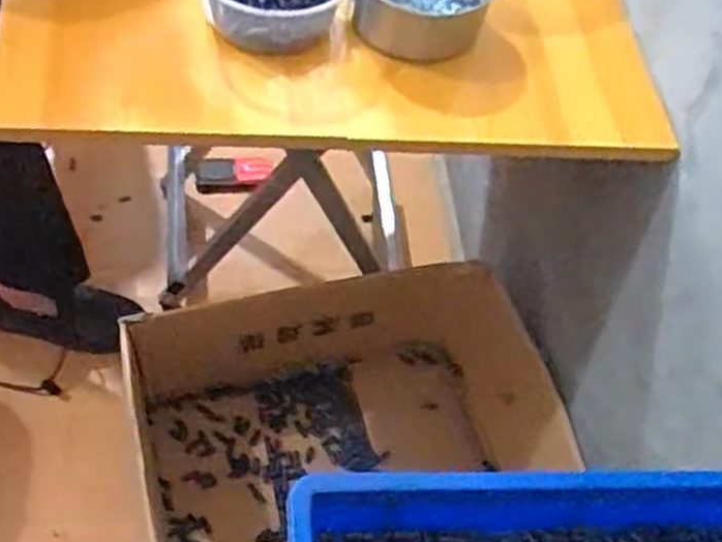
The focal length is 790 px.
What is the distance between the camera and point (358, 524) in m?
0.464

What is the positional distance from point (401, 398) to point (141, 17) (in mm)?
605

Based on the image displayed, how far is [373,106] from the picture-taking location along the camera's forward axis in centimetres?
75.4

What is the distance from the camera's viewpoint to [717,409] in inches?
26.05

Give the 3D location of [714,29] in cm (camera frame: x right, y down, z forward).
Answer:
(29.0, -19.0, 74.0)

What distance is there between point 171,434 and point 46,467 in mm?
179

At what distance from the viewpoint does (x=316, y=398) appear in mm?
1107

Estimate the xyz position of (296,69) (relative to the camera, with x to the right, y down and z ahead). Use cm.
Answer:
(-6.4, -17.7, 77.9)

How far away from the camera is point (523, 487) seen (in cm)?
46.1

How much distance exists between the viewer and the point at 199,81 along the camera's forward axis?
0.794 meters

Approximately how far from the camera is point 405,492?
1.473ft

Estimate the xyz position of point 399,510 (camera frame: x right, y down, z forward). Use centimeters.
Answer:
(2.2, 14.6, 46.2)

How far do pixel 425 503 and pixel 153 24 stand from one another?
0.558 metres

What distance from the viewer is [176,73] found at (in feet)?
2.611

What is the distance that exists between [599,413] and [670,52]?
0.357m

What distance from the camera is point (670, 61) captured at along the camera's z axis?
792 mm
